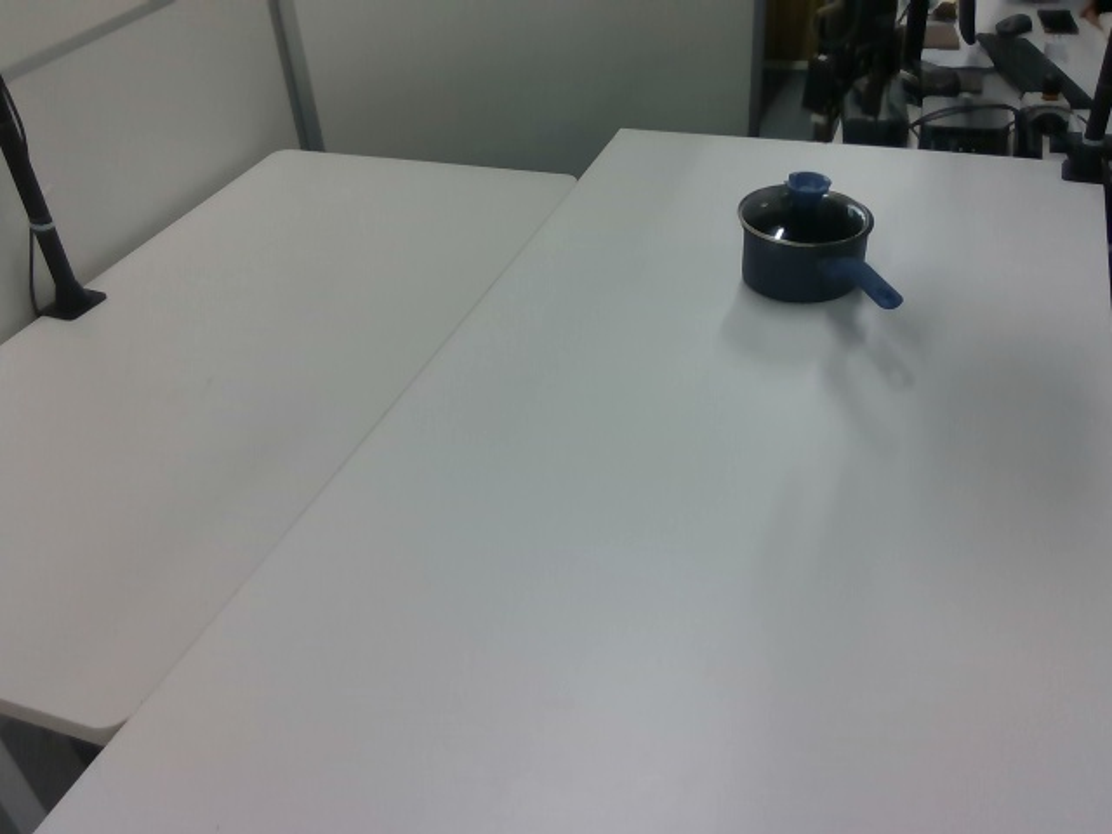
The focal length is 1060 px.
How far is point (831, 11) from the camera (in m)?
1.166
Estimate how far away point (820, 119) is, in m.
1.219
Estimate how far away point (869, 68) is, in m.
1.216
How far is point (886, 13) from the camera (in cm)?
114.4
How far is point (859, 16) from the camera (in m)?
1.143
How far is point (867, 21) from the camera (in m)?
1.144
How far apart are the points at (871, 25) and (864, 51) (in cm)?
4.8
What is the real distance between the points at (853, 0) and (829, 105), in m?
0.113
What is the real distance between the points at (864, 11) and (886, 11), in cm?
2.6
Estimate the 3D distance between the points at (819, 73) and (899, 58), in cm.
13.9
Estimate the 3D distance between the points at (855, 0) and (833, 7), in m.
0.029
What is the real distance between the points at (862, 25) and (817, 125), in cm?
12.1
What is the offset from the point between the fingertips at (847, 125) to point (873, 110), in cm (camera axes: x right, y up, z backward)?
3.5, 2.3, -1.5
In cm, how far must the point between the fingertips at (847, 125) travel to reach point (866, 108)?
4.5
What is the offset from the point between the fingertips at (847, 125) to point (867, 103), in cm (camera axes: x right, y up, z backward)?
2.9, 3.2, -1.6
